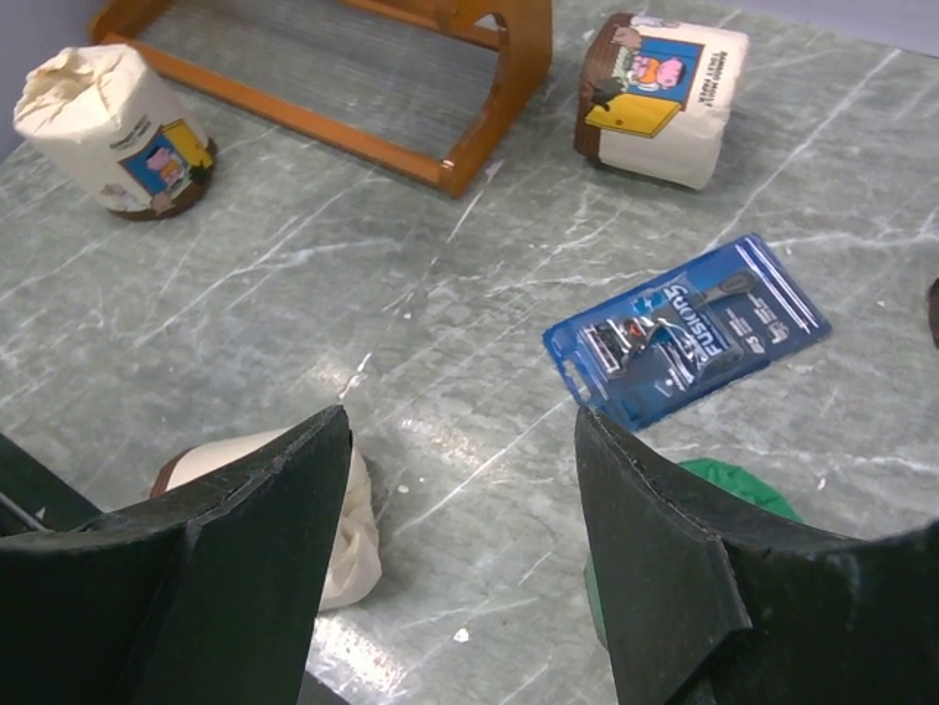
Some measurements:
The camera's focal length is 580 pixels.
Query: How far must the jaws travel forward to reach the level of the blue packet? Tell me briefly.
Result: Still 20.6 centimetres.
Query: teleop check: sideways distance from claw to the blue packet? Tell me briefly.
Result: Approximately 17.5 centimetres right.
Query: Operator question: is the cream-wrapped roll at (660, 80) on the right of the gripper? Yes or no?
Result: yes
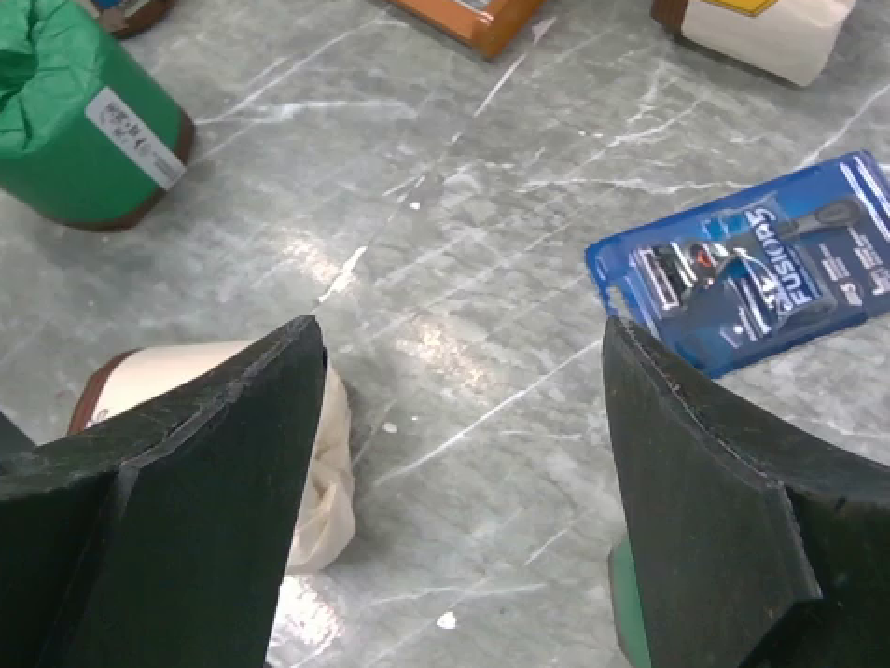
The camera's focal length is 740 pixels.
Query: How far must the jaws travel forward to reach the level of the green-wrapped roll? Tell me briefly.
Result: Still 23.6 centimetres.
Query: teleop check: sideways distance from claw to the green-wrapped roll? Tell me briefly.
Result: Approximately 25.0 centimetres left.
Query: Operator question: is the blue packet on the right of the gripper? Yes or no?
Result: yes
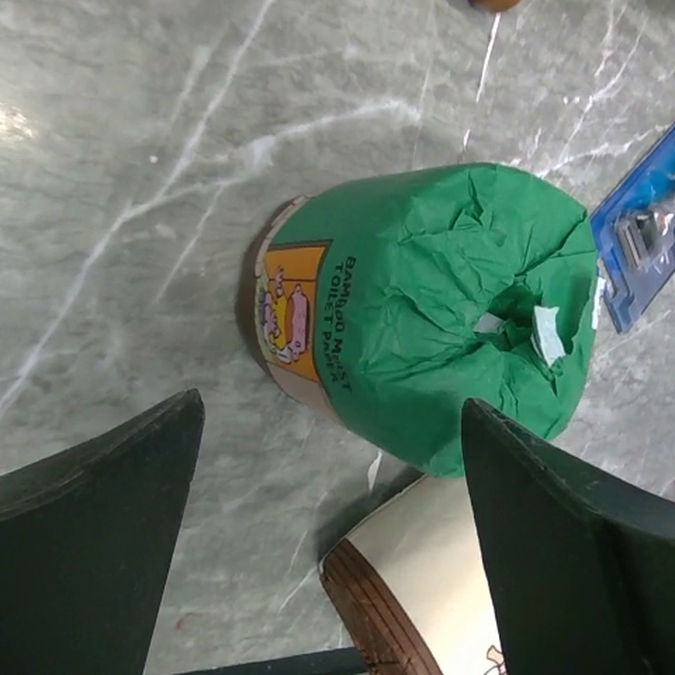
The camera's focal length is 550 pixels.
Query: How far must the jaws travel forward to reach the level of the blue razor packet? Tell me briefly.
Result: Still 23.9 centimetres.
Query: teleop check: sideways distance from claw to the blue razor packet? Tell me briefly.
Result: Approximately 22.5 centimetres right.
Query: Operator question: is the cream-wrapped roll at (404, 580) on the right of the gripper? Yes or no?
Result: yes
